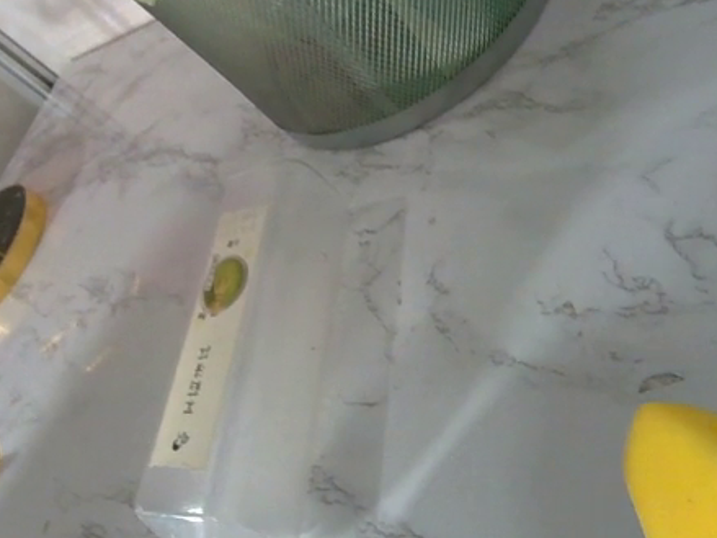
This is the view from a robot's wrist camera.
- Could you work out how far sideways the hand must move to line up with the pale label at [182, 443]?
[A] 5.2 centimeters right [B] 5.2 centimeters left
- [B]
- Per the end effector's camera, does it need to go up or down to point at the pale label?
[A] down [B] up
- [A]
